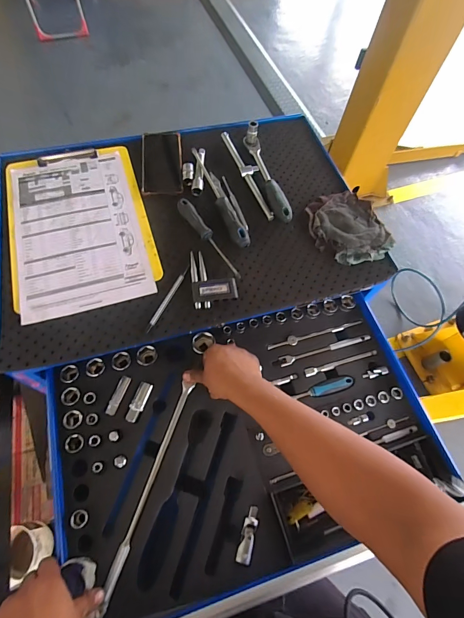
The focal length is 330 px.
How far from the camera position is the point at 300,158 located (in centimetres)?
72.4

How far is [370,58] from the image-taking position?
1344 mm

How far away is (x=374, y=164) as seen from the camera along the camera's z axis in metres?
1.805

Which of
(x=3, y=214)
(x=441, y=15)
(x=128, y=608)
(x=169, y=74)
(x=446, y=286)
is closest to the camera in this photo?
(x=128, y=608)

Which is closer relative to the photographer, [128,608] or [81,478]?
[128,608]

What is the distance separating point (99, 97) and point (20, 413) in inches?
81.63

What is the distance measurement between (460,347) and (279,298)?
117.6 cm

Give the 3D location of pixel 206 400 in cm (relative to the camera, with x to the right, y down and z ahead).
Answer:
(-4.3, 15.3, 55.6)

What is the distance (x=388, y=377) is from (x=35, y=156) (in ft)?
2.628

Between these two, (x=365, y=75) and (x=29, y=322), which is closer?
(x=29, y=322)

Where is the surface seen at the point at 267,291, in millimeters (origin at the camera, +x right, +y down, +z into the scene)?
(62, -31, 567)

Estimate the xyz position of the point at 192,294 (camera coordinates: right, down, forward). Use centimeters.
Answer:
(-6.6, -2.5, 54.7)

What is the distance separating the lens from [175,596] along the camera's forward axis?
445 millimetres

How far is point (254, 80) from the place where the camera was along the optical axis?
7.887 ft

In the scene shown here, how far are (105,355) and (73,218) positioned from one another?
0.256 m

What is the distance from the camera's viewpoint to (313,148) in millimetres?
742

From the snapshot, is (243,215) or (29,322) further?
(243,215)

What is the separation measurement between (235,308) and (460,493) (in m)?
0.428

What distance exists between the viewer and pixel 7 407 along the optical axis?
1.914ft

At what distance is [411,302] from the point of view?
1.655 m

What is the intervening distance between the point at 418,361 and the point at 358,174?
108.2 centimetres

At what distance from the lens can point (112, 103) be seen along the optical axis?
224.4 centimetres

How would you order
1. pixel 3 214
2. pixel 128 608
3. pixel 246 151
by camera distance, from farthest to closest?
pixel 246 151 > pixel 3 214 > pixel 128 608
